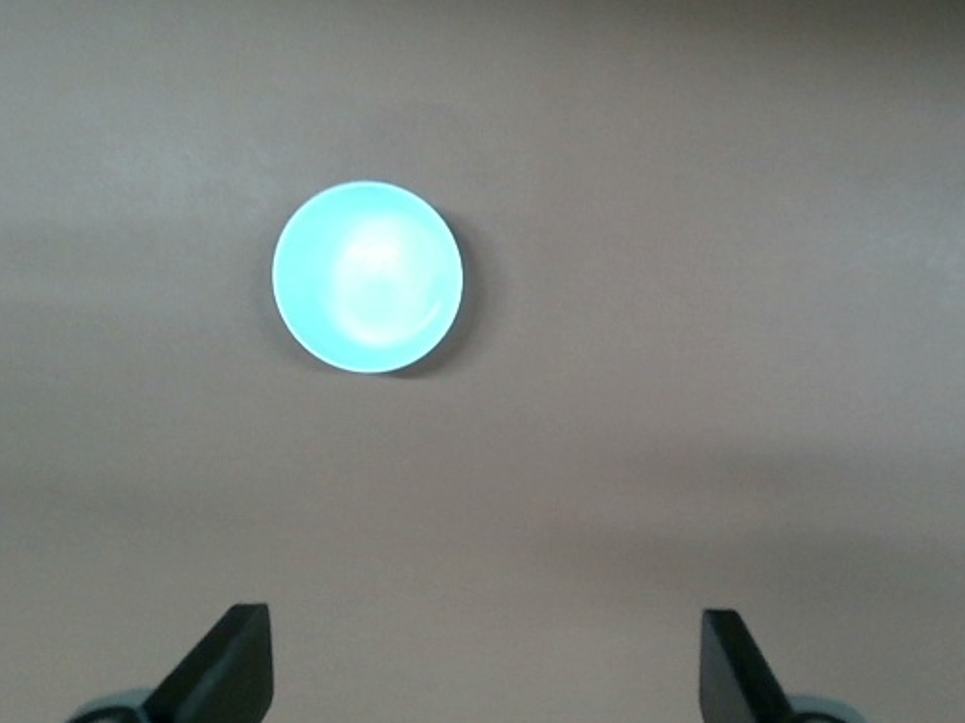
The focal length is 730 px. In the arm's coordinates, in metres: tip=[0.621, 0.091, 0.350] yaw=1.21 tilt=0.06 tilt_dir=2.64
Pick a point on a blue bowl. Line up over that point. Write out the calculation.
Blue bowl: pixel (367, 267)
Going straight down, the gripper lands at: (516, 419)
Gap right in the picture ≈ -0.100 m
Gap up in the picture ≈ 0.107 m
Picture right, in the arm's axes = (cos(yaw), sin(yaw)) = (cos(1.21), sin(1.21)) = (0.353, 0.936)
Picture up, in the arm's axes = (-sin(yaw), cos(yaw)) = (-0.936, 0.353)
Move = gap right × picture right + gap up × picture up = -0.100 × (0.353, 0.936) + 0.107 × (-0.936, 0.353) = (-0.135, -0.056) m
New position = tip + move = (0.621, 0.091) + (-0.135, -0.056) = (0.486, 0.035) m
Length of the move = √((-0.135)² + (-0.056)²) = 0.146 m
Lined up before the move (within 0.02 m)? 0.146 ≥ 0.02, so no
